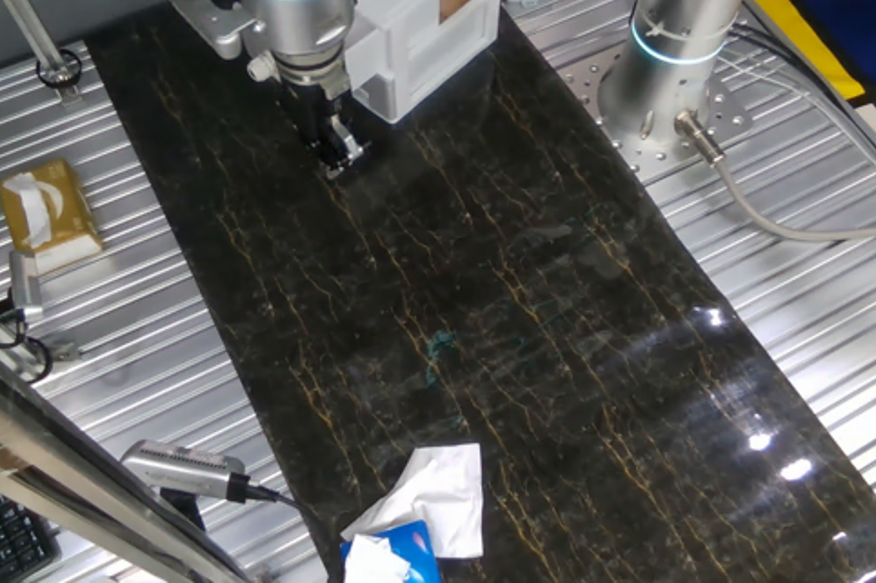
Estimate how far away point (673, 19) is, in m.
1.022
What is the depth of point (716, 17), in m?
1.010
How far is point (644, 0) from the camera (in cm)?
105.3
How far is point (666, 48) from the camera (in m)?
1.065
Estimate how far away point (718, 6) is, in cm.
99.3
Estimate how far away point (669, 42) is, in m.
1.055
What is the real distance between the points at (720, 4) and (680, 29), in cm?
5.8
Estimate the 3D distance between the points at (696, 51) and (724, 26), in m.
0.045
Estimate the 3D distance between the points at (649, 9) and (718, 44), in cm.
10.3
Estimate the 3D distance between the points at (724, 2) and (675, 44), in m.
0.083
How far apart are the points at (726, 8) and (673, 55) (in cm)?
9.2
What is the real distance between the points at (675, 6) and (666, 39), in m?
0.055
